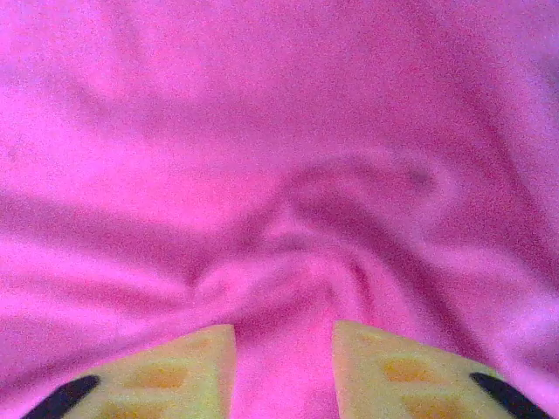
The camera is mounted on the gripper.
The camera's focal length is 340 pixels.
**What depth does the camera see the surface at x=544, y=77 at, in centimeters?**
10.6 cm

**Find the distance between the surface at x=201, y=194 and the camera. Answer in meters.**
0.138 m

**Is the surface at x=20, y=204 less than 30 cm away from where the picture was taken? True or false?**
true

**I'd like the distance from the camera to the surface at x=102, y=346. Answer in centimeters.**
17.4 cm

